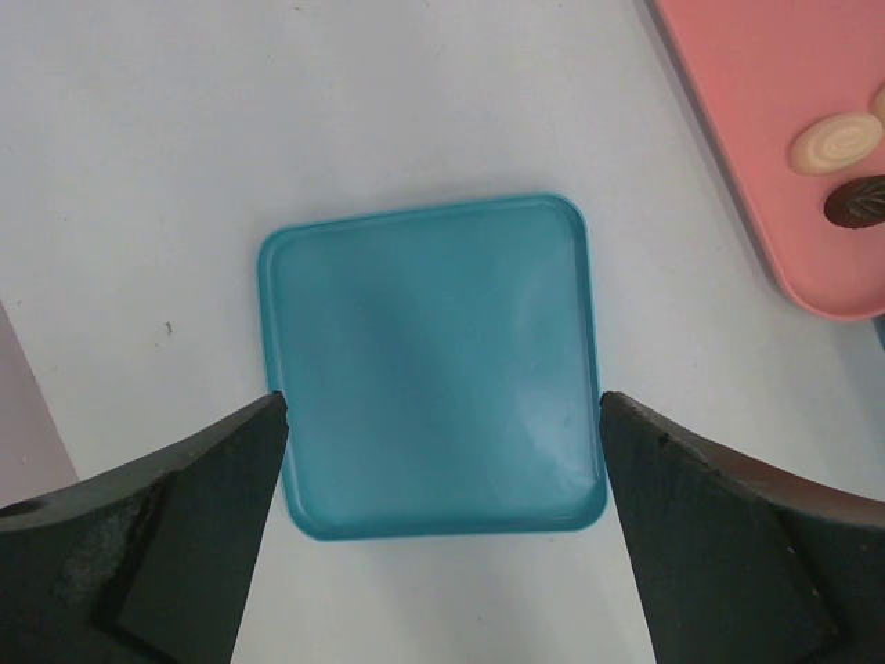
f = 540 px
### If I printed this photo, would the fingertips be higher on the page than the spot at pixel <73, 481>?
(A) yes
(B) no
A

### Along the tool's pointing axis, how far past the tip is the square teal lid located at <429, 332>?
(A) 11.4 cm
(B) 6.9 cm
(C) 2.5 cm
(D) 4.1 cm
A

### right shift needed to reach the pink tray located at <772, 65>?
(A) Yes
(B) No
A

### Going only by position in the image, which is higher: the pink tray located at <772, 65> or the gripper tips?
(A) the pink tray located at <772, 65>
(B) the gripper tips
A

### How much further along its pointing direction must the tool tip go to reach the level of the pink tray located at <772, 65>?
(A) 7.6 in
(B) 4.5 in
A

